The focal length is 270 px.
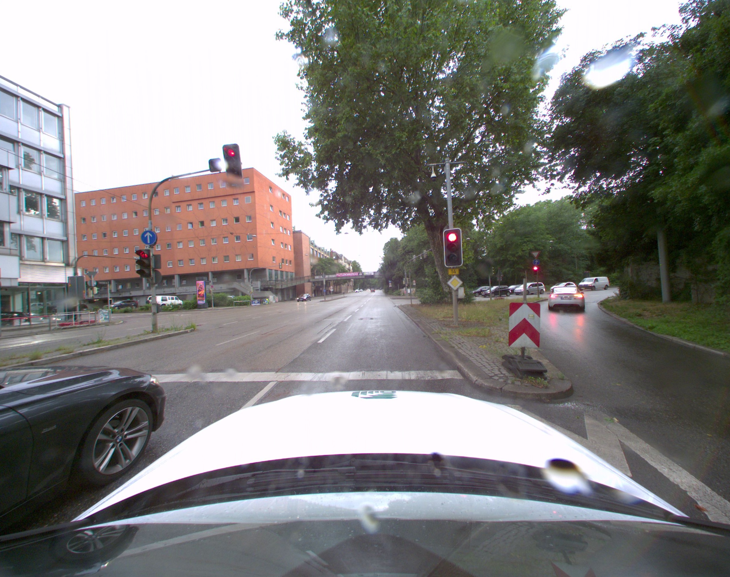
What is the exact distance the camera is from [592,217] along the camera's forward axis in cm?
1888

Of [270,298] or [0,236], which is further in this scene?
[270,298]

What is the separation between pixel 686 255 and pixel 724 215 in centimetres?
1007

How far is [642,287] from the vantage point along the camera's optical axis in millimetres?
18040

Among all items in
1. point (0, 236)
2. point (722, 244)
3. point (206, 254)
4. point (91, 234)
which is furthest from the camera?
point (91, 234)

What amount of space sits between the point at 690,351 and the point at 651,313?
308 inches

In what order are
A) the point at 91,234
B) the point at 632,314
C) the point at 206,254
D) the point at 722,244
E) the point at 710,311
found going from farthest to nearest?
the point at 91,234 > the point at 206,254 > the point at 632,314 > the point at 710,311 > the point at 722,244

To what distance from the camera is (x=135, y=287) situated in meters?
64.9

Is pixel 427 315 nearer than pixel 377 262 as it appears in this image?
Yes

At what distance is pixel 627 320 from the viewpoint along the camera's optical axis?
11771mm

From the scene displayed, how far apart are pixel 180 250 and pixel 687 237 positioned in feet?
245

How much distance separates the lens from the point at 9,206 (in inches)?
690

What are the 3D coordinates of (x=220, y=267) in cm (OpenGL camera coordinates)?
(-3173, 412, -5776)

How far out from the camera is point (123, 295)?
200ft

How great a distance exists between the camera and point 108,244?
205ft

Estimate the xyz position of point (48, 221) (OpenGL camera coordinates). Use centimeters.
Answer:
(-2628, 524, -2232)

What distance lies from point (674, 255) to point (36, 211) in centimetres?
4768

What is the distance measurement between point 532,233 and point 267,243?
5526 cm

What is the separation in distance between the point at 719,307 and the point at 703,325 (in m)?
1.89

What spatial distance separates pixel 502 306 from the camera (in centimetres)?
1740

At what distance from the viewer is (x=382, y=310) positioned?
64.3 ft

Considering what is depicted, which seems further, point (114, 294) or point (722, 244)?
point (114, 294)

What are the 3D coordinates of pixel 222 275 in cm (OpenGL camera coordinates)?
(-3296, 262, -6095)
